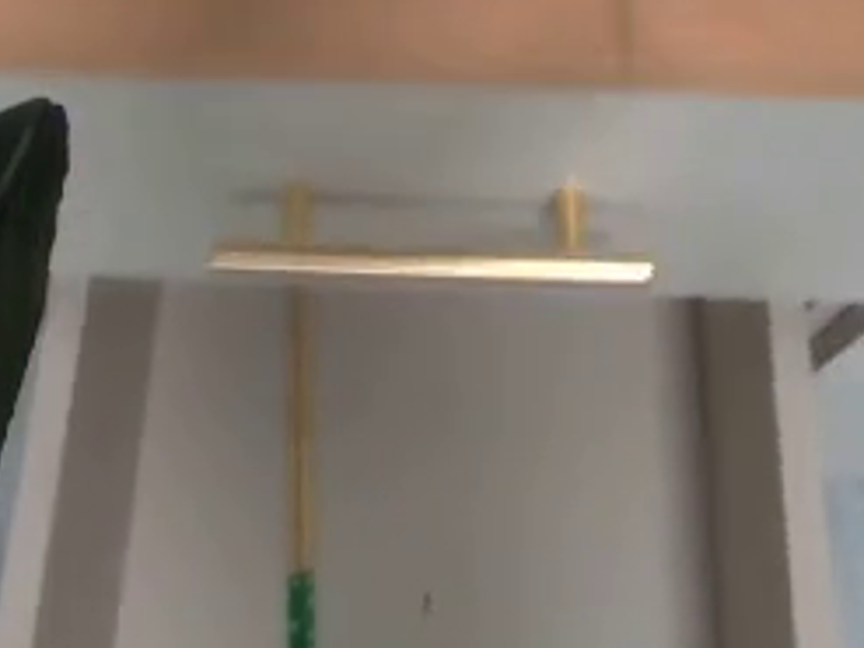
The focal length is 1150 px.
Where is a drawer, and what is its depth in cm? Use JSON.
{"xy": [578, 628], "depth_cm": 61.1}
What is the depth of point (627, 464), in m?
0.65
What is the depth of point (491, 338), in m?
0.68
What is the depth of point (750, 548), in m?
0.56
